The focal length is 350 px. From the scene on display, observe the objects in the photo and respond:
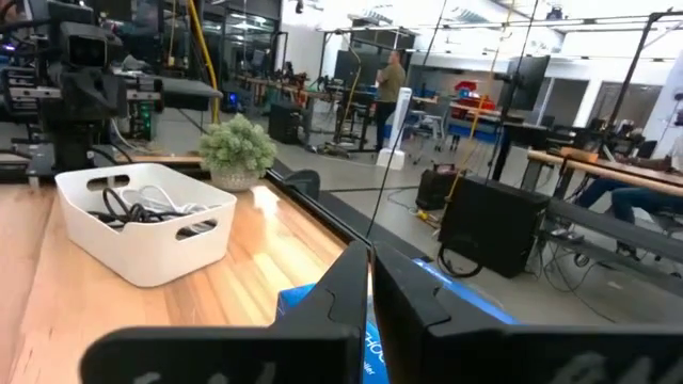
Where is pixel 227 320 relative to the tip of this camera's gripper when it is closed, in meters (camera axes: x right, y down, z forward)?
(-0.121, 0.108, 0.234)

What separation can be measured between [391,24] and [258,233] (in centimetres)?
548.8

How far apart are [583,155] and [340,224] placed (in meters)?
2.248

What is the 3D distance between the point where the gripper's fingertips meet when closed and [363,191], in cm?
351.3

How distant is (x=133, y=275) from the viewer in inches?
14.22

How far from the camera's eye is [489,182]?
2378 mm

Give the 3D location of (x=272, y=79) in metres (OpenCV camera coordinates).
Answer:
(-1.018, -1.783, 5.330)

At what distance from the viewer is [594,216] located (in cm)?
209.8

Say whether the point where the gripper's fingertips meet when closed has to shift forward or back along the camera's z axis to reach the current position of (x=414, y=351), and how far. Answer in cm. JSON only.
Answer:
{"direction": "back", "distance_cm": 4.4}

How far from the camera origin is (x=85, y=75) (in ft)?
1.478

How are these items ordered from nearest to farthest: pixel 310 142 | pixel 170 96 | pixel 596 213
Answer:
pixel 170 96 < pixel 596 213 < pixel 310 142

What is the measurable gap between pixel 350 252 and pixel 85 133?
0.683 m

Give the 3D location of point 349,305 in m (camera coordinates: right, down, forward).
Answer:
(0.002, 0.021, 0.064)

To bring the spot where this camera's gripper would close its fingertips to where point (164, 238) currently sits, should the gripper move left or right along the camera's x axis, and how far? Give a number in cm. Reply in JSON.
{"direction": "left", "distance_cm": 18.2}

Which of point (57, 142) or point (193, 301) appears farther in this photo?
point (57, 142)

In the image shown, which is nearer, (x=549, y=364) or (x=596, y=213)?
(x=549, y=364)

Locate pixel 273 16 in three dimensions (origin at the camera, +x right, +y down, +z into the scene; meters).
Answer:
(-0.967, -2.667, 5.127)

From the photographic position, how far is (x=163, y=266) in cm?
35.0

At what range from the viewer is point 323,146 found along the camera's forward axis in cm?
494.9

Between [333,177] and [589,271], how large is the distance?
8.170 feet

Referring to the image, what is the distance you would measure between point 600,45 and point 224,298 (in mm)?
6072

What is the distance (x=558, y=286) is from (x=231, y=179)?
2.444 meters

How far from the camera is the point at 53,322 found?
0.981 ft

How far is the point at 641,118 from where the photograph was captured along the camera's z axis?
4147mm

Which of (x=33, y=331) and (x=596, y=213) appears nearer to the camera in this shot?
(x=33, y=331)

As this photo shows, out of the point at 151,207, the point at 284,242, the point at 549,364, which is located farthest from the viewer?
the point at 284,242

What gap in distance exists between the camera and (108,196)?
44.9 centimetres
